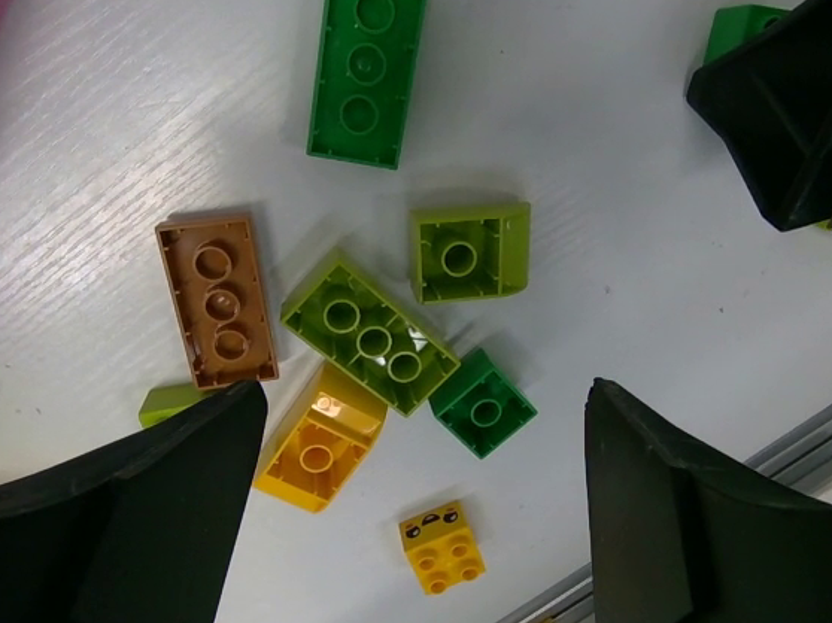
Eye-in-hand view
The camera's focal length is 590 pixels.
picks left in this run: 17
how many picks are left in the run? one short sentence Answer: There are 17 picks left.
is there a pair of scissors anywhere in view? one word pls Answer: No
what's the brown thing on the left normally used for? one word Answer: Building
How broad is the small yellow brick at (442, 546)? In m, please. Number only. Answer: 0.033
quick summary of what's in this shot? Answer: Green, yellow and brown toy building bricks are scattered on a pale surface, with black gripper parts at the edges of the view.
